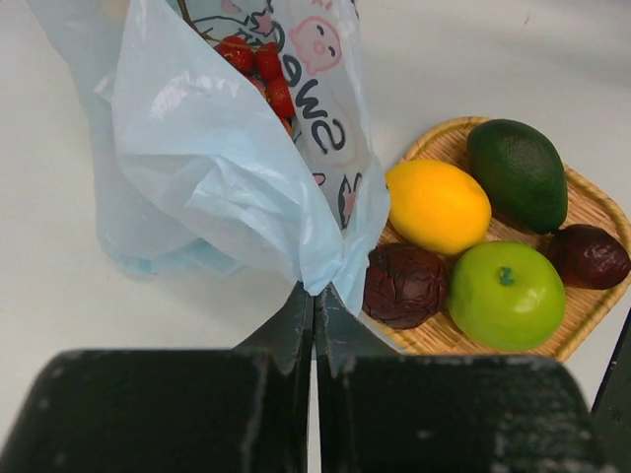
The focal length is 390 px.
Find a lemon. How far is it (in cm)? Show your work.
Position in the image: (439, 209)
Opposite edges: (438, 161), (438, 251)
Size in pixels = 251 - 161 = 90 px
Actual size ≈ 6.7 cm
Depth = focal length * actual size / size in pixels = 390 * 6.7 / 90 = 29.0 cm
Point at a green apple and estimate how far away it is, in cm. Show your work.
Position in the image: (507, 293)
Opposite edges: (496, 348), (519, 243)
Size in pixels = sqrt((519 - 496)^2 + (348 - 243)^2) = 107 px
Actual size ≈ 7.4 cm
Depth = focal length * actual size / size in pixels = 390 * 7.4 / 107 = 27.0 cm
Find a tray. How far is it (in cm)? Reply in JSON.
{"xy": [444, 143], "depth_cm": 32.7}
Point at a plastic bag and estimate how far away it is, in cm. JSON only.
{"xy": [204, 182], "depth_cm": 15.0}
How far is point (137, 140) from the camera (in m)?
0.157
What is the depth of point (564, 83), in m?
0.337
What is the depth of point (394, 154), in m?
0.347
